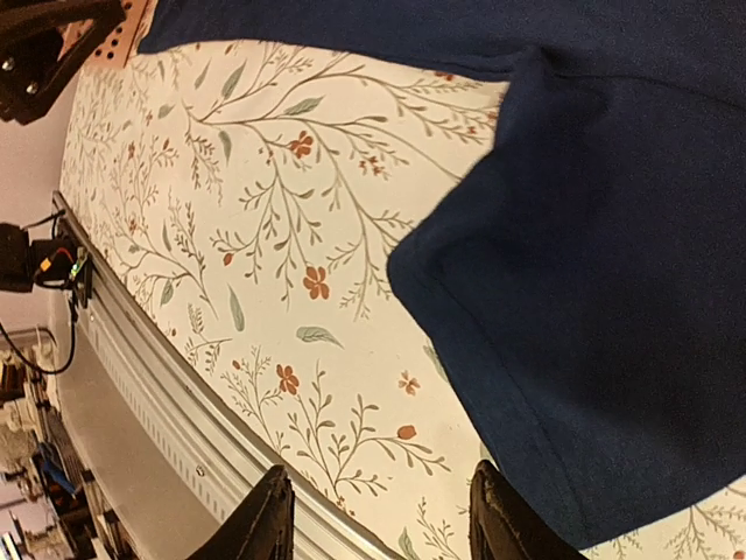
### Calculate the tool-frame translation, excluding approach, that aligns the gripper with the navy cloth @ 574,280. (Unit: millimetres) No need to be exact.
71 millimeters to the right, 31 millimeters up

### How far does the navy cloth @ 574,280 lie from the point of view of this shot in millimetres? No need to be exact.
Approx. 131 millimeters

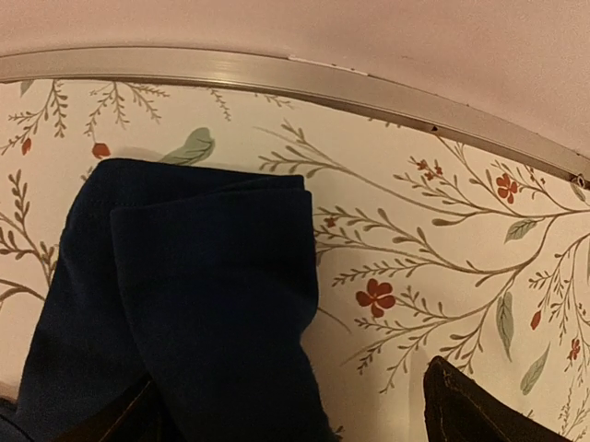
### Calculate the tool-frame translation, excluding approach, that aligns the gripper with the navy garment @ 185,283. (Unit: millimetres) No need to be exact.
36 millimeters to the left, 29 millimeters up

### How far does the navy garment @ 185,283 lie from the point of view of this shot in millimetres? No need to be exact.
Approx. 94 millimeters

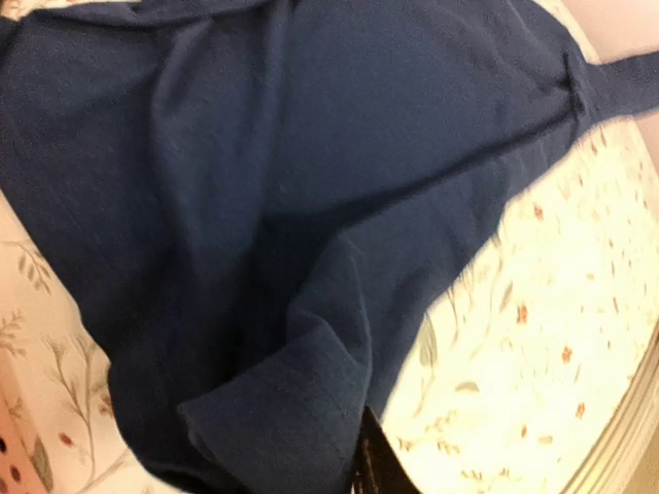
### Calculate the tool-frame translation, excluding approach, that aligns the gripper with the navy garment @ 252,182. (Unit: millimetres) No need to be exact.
38 millimeters to the left, 39 millimeters up

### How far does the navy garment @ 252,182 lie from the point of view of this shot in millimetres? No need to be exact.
Approx. 175 millimeters

